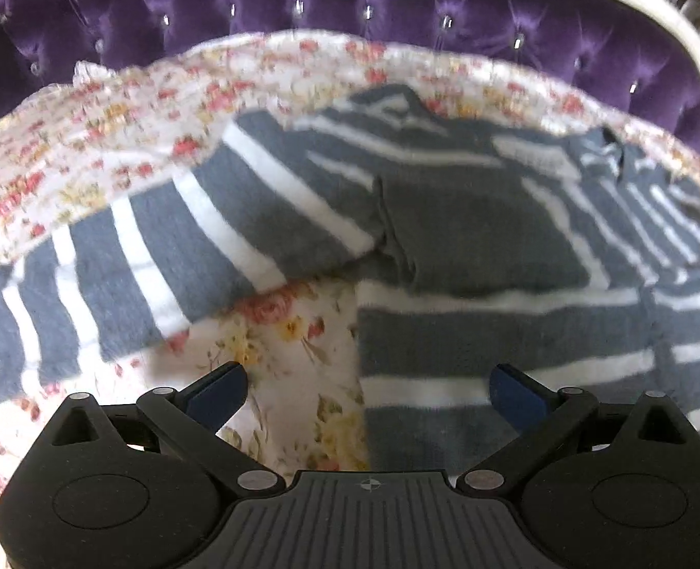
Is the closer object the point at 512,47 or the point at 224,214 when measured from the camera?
the point at 224,214

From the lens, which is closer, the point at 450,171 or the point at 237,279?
the point at 237,279

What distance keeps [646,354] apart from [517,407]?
9.9cm

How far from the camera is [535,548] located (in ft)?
0.136

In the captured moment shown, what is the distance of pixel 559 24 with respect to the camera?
13.17 inches

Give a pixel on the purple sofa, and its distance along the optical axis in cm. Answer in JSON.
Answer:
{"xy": [374, 17], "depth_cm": 38.8}

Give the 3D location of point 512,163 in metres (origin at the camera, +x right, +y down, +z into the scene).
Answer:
(0.111, -0.083, 0.236)

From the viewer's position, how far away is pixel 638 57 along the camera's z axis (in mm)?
327

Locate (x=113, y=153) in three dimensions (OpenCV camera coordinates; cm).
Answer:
(-17.9, -9.7, 23.6)

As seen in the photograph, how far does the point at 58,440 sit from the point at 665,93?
65.2cm

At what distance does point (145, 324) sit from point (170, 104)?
233mm

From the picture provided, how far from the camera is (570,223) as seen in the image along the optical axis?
18.8 centimetres

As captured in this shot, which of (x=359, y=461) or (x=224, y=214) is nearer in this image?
(x=359, y=461)

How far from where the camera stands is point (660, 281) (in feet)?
0.579

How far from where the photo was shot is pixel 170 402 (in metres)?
0.093

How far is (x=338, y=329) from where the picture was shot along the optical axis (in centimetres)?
15.3

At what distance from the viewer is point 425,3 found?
362mm

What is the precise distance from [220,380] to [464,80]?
37.8cm
